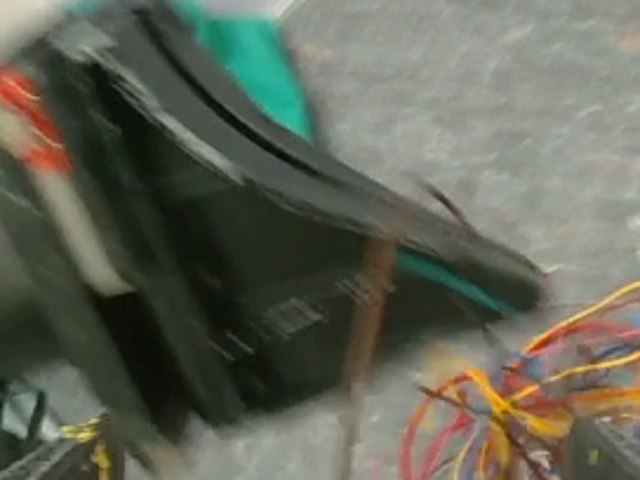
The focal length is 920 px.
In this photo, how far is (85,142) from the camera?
187 mm

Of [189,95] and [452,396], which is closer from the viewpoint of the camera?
[189,95]

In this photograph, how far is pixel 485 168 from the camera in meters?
0.59

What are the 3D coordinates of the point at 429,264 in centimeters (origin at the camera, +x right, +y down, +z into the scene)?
(2.6, 0.6, 21.3)

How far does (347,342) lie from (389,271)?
0.067 feet

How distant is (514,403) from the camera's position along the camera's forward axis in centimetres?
49.5

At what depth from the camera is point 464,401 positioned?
20.12 inches

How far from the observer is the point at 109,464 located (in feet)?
0.46

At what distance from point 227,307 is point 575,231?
14.66 inches

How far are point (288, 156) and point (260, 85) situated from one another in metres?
0.45

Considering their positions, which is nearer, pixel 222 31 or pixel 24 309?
pixel 24 309

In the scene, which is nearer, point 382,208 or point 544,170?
point 382,208

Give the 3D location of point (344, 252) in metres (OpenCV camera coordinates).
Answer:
(0.006, 0.003, 0.210)

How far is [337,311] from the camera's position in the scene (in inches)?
8.49

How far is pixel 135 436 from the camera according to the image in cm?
20.4

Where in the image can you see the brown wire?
[361, 382]

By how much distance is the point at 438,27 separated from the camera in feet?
2.23

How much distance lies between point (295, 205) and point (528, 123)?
426 mm
